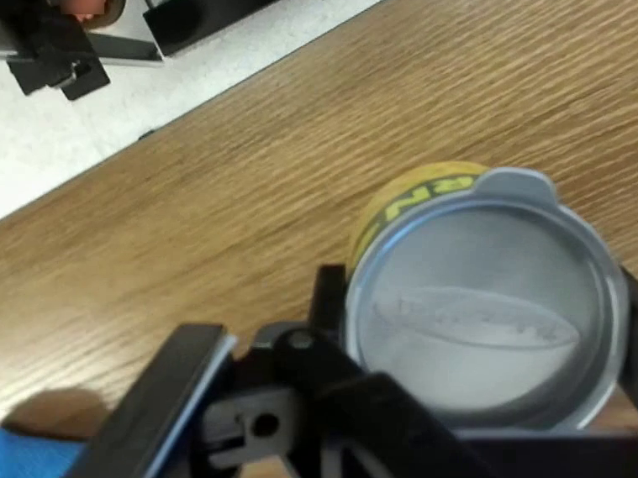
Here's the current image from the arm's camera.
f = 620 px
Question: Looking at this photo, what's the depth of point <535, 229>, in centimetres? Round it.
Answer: Roughly 15 centimetres

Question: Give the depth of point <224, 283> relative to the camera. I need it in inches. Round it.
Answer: Roughly 13 inches

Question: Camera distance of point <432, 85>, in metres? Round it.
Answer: Roughly 0.28 metres

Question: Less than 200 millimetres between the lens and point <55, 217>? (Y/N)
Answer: N

